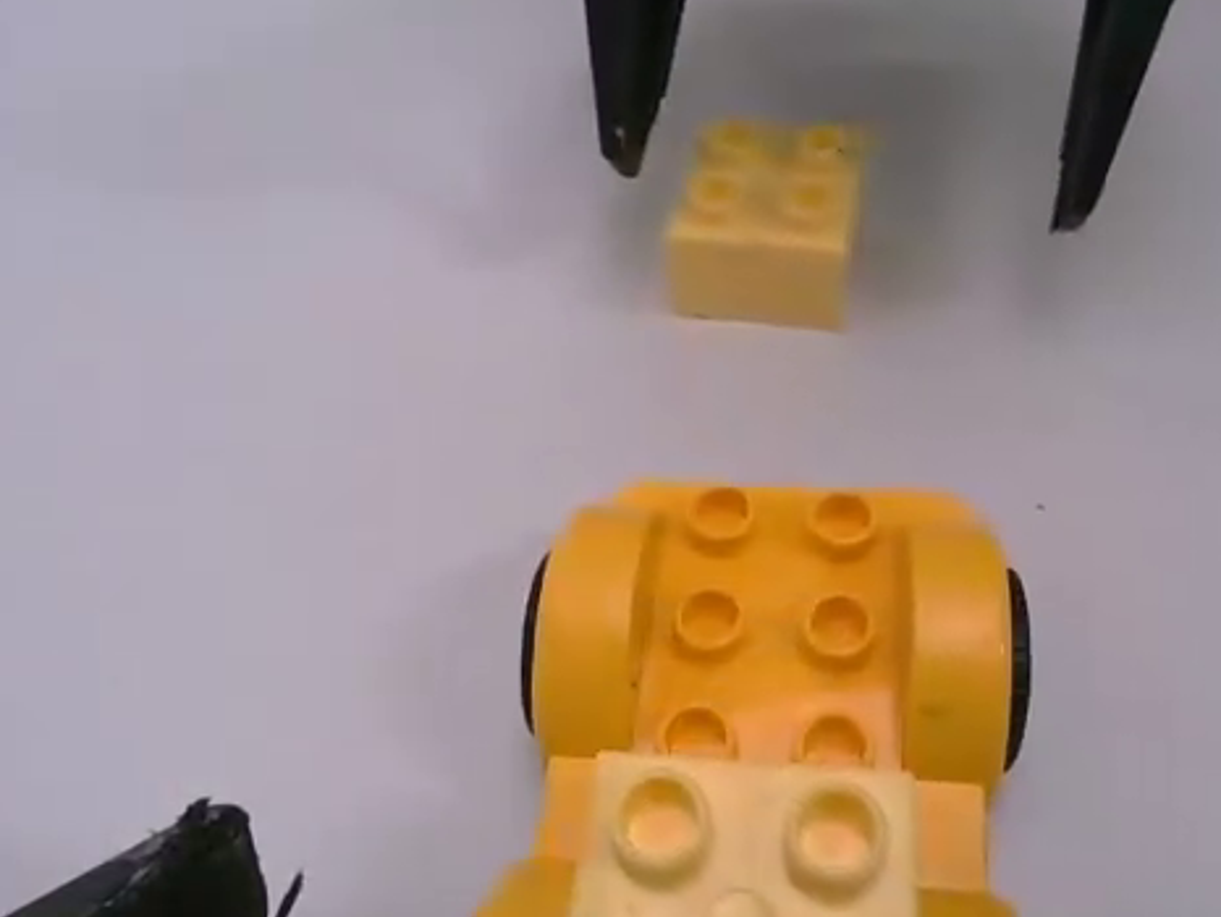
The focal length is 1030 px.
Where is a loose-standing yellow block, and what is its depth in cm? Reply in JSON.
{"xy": [761, 237], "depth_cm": 17.7}
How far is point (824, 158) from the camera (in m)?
0.187
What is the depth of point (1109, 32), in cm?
15.1
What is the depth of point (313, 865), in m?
0.135
